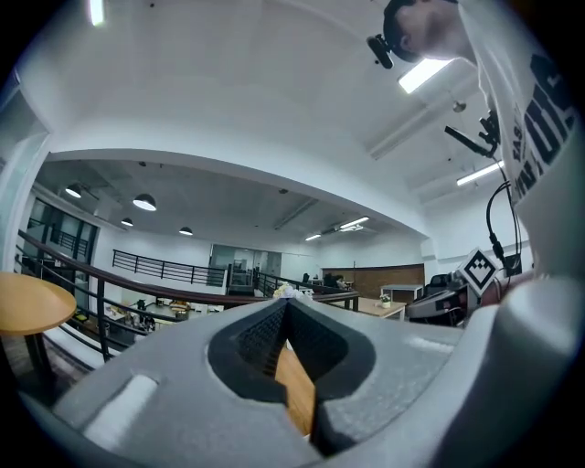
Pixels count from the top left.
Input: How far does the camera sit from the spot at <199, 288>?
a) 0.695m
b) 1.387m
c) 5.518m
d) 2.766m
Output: c
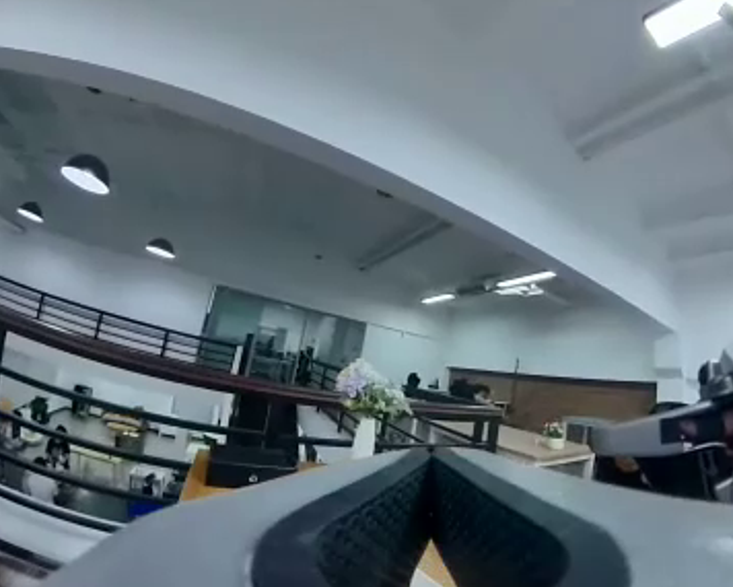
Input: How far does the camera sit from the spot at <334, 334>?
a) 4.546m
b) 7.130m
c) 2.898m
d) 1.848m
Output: b
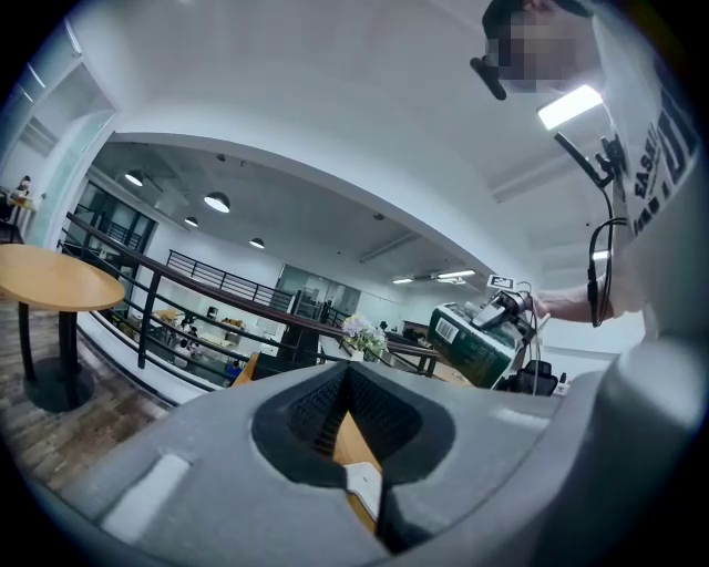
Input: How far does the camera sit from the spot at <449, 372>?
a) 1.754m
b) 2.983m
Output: a
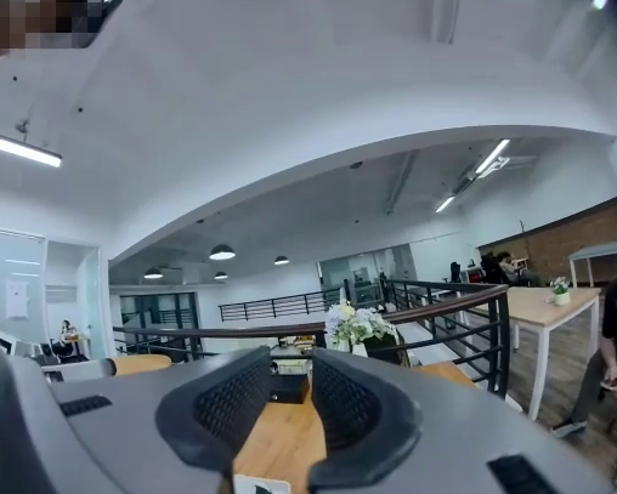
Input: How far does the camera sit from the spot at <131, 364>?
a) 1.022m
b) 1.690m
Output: a
